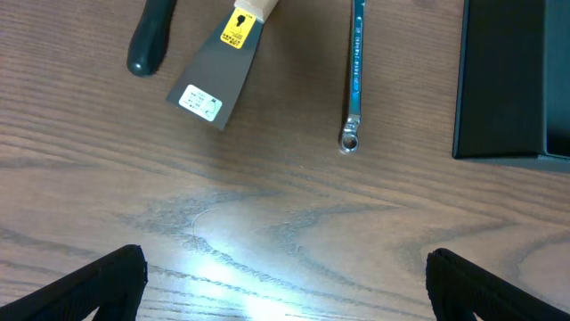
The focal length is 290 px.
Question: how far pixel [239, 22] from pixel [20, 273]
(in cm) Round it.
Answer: Around 25 cm.

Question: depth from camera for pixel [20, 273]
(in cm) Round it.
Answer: Around 21 cm.

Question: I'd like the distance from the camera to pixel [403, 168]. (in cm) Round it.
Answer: Around 25 cm.

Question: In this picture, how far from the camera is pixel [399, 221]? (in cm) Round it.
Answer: Around 25 cm.

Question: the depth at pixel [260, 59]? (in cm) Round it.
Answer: Around 24 cm.

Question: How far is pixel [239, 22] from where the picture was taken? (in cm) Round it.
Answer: Around 23 cm.

